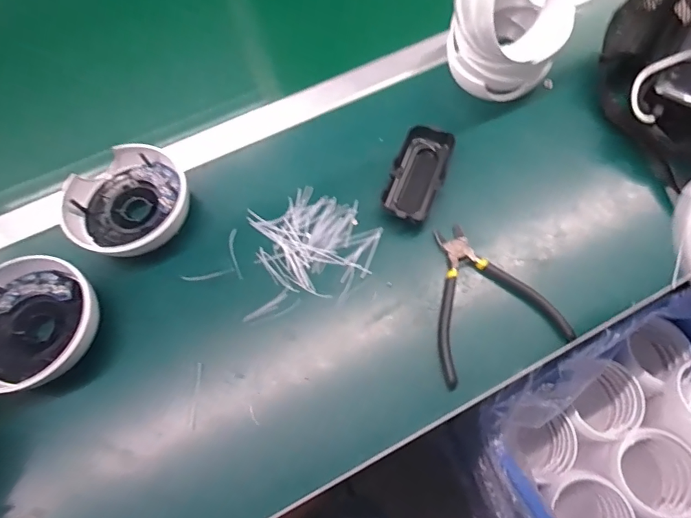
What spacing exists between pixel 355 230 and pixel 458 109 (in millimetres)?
197

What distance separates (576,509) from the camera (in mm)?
639

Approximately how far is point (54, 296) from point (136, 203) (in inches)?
4.49

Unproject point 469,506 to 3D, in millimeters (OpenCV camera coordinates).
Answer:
(277, 548, 951)

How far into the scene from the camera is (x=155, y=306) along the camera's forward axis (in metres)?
0.42

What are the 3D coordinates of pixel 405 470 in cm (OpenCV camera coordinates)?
(12.2, 42.7, 87.1)

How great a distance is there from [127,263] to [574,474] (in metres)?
0.62

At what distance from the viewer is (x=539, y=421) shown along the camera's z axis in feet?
1.81

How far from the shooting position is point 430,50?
52.6cm

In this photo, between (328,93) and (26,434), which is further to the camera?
(328,93)

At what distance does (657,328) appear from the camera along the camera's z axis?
27.09 inches

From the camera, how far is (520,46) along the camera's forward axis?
0.44 meters

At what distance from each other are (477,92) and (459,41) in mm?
58

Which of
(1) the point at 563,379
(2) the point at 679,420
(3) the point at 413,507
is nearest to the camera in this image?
(1) the point at 563,379

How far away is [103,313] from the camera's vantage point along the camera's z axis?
40.6 cm

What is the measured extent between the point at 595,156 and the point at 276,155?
362mm

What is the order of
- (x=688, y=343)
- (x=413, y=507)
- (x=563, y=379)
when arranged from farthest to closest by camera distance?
(x=413, y=507), (x=688, y=343), (x=563, y=379)

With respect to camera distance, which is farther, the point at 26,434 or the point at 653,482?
the point at 653,482

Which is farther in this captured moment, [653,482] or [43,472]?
[653,482]

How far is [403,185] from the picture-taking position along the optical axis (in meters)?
0.45

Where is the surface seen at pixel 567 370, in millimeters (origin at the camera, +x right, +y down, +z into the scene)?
(280, 140, 534)

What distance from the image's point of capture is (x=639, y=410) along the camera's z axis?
600mm

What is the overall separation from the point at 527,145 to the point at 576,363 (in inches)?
10.96
